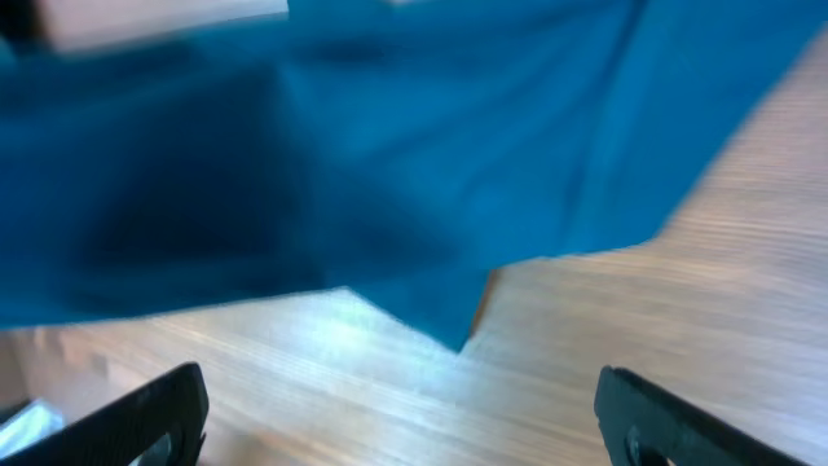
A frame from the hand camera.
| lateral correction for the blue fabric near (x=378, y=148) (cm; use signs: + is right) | -2 |
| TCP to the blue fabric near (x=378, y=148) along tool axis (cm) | 21 |
